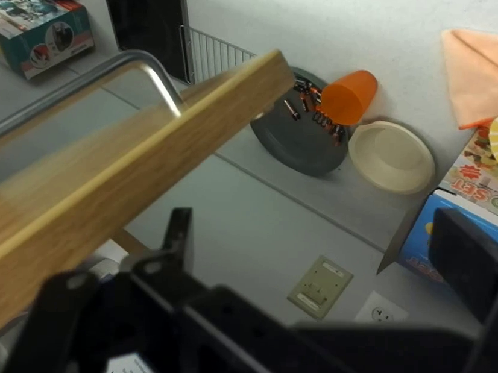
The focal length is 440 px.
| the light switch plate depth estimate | 815 mm |
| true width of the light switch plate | 73 mm |
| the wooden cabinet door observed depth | 151 mm |
